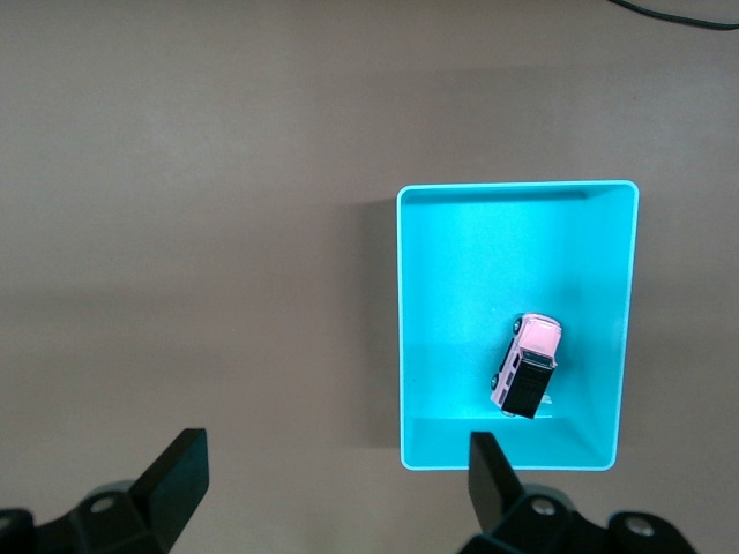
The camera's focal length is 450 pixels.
Nudging the teal bin seen at (x=491, y=253) so it sits nearer the image's vertical centre line means moving it which way, left or right?
left
Suppose the pink jeep toy gets nudged to the right in the picture; would it end up more centred?
no
